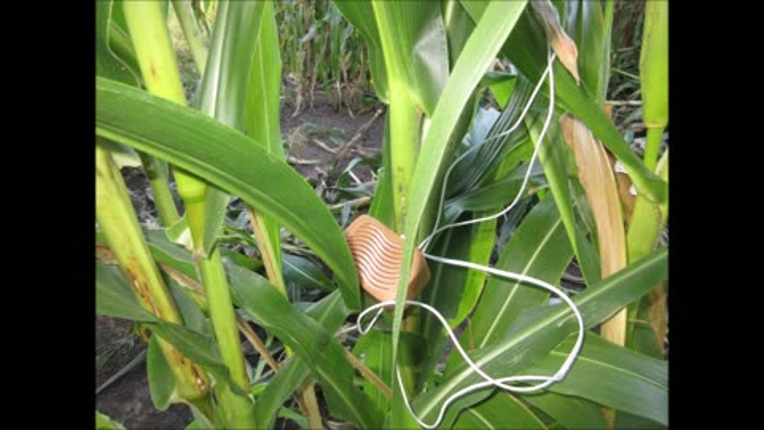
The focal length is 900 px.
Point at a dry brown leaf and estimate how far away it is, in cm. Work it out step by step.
Pixel: (600, 209)
Endpoints: (583, 123), (624, 341)
Size in pixels = √((624 − 583)² + (341 − 123)²) = 222 px
Actual size ≈ 23.1 cm
Depth = focal length × actual size / size in pixels = 900 × 23.1 / 222 = 93.6 cm
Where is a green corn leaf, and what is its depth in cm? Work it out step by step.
Pixel: (226, 168)
Endpoints: (96, 85), (354, 266)
Size in pixels = √((354 − 96)² + (266 − 85)²) = 315 px
Actual size ≈ 25.6 cm
Depth = focal length × actual size / size in pixels = 900 × 25.6 / 315 = 73.1 cm
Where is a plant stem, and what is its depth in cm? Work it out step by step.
Pixel: (140, 265)
Endpoints: (96, 140), (198, 398)
Size in pixels = √((198 − 96)² + (398 − 140)²) = 277 px
Actual size ≈ 25.1 cm
Depth = focal length × actual size / size in pixels = 900 × 25.1 / 277 = 81.6 cm
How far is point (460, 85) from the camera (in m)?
0.63
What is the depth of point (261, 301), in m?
0.94
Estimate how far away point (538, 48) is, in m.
0.85
